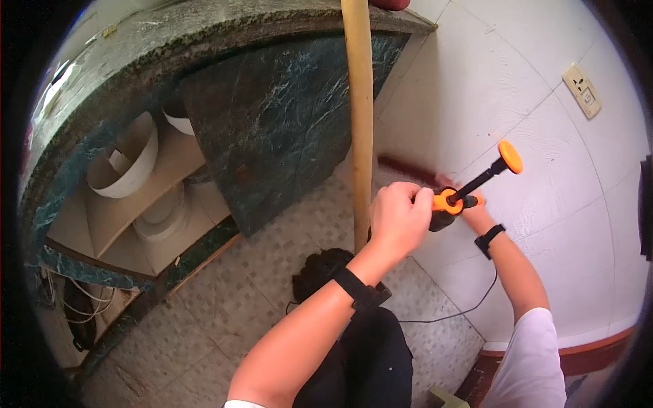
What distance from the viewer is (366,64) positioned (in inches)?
8.04

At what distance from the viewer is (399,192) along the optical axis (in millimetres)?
260

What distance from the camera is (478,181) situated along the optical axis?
0.737 ft

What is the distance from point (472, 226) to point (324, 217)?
60.2cm

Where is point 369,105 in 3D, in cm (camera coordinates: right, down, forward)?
(4.2, -13.3, 24.3)

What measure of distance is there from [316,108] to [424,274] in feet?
2.842

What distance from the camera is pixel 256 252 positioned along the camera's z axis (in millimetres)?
753

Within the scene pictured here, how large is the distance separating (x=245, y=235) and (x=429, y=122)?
635mm

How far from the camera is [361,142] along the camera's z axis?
286mm

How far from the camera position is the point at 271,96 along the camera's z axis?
0.253 m

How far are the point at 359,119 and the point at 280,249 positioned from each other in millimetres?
643

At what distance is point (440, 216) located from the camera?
282mm

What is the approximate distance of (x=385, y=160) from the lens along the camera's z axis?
0.652 m

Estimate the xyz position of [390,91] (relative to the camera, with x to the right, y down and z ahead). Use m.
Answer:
(0.154, -0.338, 0.521)

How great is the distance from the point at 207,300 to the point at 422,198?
31.59 inches

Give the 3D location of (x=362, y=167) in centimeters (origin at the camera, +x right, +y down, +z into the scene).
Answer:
(3.9, -6.4, 31.7)

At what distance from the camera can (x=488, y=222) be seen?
38.7 centimetres
